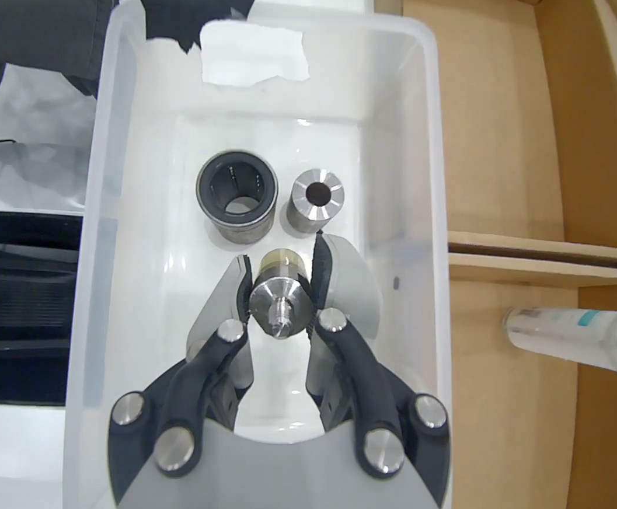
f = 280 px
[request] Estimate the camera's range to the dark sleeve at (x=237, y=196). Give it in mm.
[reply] about 235 mm
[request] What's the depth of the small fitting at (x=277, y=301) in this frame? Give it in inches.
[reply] about 4.2 in
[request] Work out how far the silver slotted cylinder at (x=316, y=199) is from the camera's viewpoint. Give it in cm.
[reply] about 20.2 cm
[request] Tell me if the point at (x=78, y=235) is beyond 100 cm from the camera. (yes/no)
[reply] no
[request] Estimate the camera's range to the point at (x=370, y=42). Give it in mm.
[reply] about 181 mm
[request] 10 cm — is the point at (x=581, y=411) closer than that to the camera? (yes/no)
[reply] no
